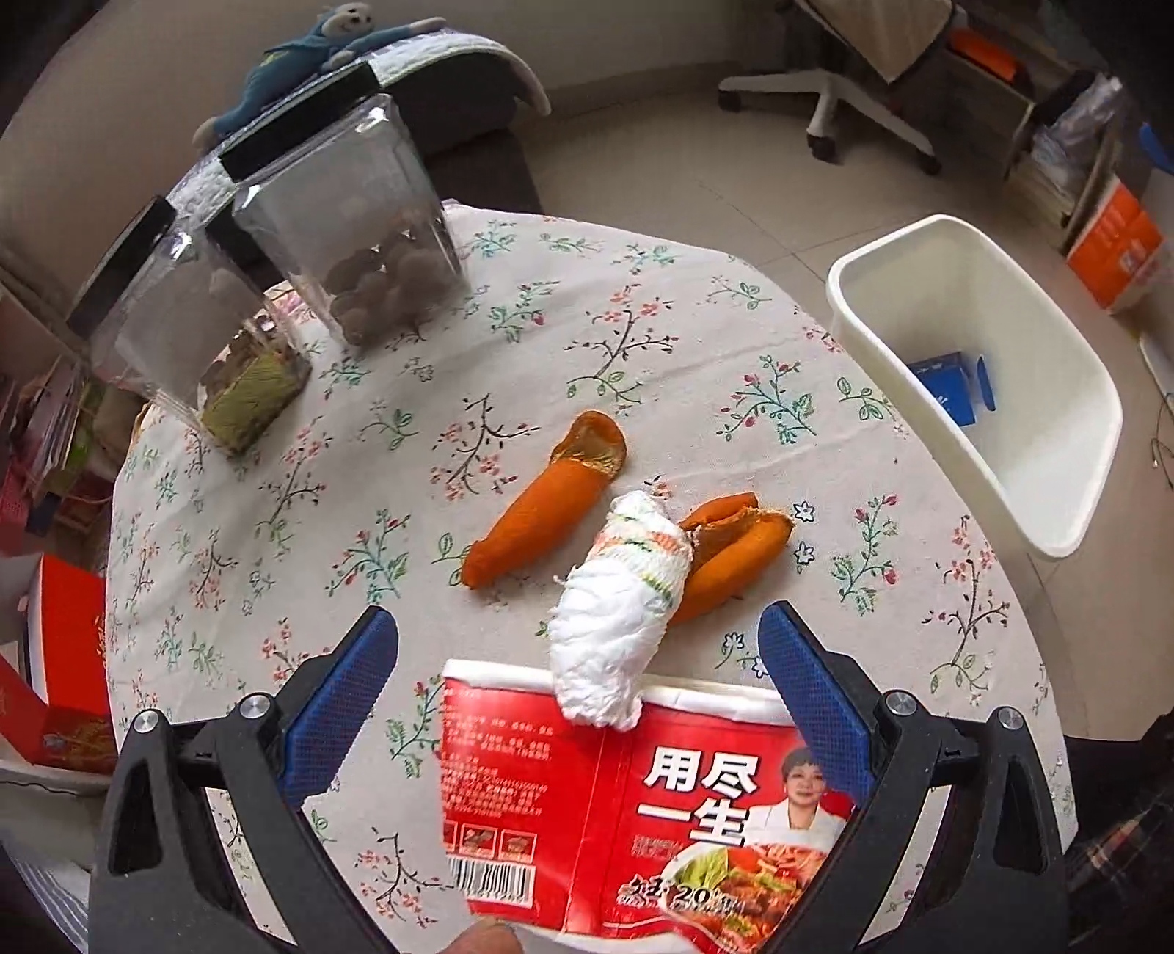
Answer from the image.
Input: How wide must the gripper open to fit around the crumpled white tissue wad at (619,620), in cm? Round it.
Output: 3 centimeters.
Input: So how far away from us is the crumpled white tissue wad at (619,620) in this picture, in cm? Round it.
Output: 12 centimeters.
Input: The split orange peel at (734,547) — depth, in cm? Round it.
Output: 16 centimeters.
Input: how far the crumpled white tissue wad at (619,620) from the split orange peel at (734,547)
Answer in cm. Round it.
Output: 6 centimeters.
